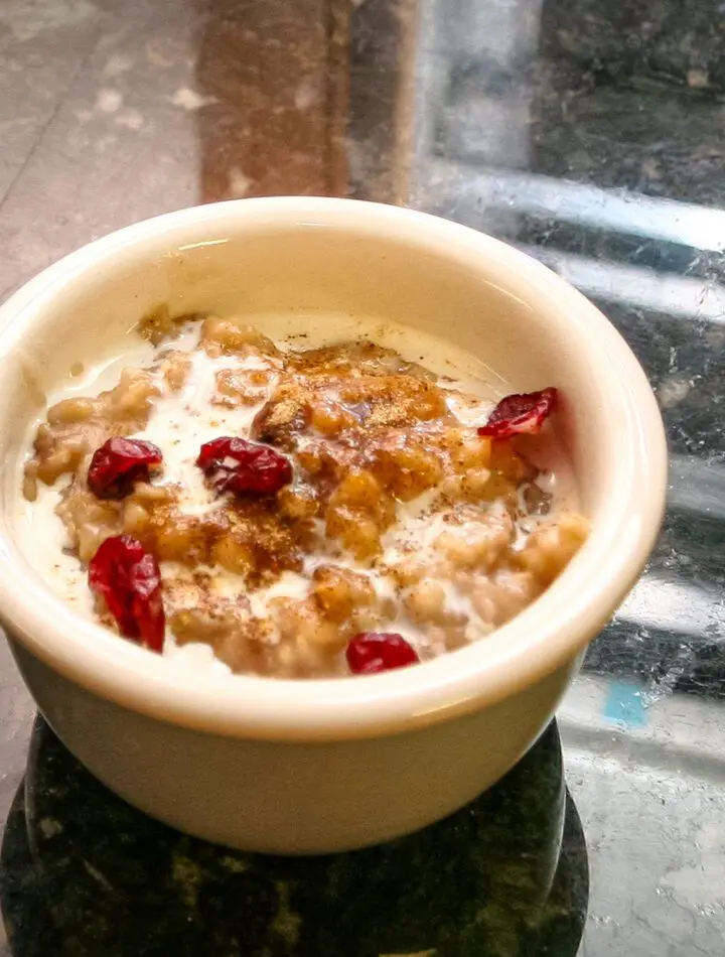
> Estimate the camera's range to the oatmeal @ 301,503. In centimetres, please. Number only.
27.5
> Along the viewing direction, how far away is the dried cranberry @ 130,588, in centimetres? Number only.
25.7
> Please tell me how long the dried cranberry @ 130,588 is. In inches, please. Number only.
0.7
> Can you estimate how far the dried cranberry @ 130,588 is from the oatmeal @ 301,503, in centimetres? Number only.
3.2
